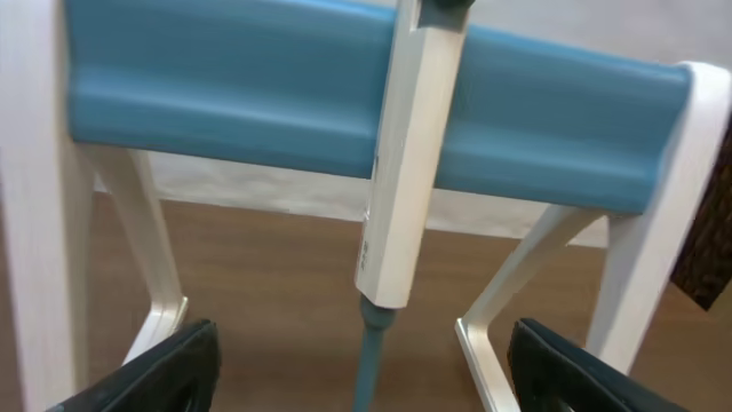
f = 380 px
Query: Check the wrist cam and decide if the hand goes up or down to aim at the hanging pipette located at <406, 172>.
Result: up
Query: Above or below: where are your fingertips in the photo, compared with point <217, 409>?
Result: Above
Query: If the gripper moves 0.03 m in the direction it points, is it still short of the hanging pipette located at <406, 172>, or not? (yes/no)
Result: Yes
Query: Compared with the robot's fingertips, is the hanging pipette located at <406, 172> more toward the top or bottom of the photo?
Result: Top
